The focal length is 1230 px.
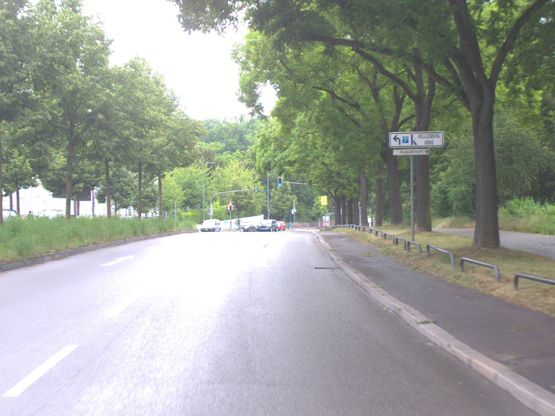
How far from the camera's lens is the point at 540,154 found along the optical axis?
5397 cm

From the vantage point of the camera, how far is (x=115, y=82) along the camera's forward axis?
3841cm

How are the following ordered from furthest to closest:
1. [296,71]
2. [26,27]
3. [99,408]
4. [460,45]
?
[296,71] → [26,27] → [460,45] → [99,408]

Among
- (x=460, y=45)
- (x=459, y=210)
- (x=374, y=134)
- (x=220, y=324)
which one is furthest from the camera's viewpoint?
(x=459, y=210)

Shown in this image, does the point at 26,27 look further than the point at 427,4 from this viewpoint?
Yes

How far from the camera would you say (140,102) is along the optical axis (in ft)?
130

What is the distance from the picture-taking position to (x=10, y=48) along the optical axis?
92.2 feet

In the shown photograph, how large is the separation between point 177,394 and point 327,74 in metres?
37.8

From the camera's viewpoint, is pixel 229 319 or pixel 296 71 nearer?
pixel 229 319

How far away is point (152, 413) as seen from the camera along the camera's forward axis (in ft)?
27.9

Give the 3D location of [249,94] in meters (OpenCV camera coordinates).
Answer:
(-1.04, -4.15, 45.36)

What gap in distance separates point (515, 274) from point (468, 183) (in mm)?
56019

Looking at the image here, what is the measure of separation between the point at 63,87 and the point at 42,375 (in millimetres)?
21651

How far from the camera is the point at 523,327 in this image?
1263 cm

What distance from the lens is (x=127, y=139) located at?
1805 inches

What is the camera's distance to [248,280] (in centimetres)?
2109

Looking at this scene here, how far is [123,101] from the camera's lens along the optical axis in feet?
123

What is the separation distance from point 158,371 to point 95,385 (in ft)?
2.89

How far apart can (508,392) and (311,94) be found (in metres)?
36.4

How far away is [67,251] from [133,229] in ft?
42.4

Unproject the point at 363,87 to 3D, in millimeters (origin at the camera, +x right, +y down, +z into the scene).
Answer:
(3754, -5203, 53483)

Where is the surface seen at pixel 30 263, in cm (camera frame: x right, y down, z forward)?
(-514, 114, 2551)

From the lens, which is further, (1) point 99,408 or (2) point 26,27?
(2) point 26,27
